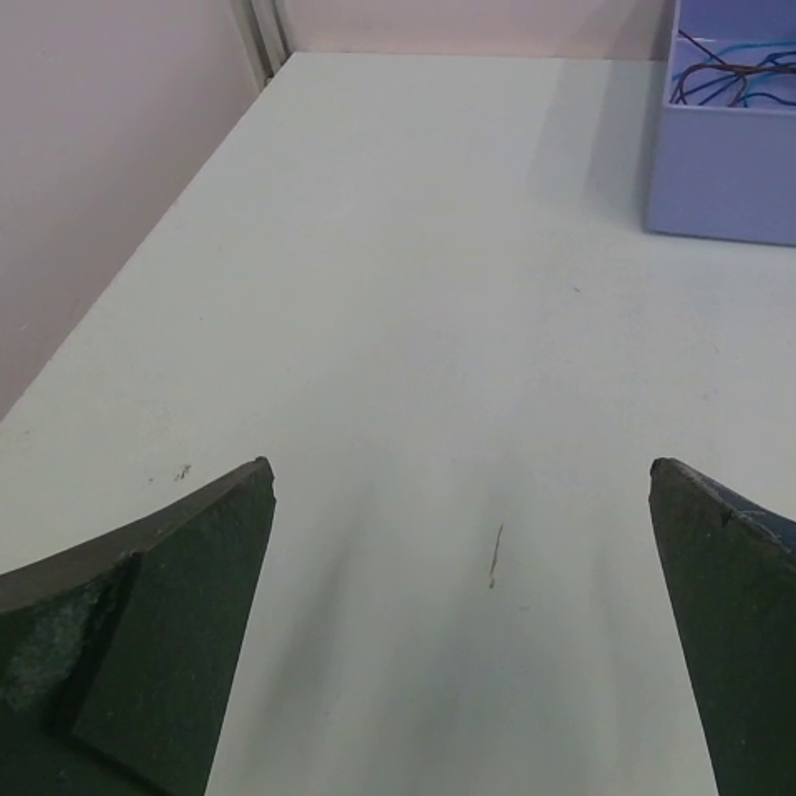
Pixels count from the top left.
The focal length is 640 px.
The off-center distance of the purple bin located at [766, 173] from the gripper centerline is 142 mm to the right.
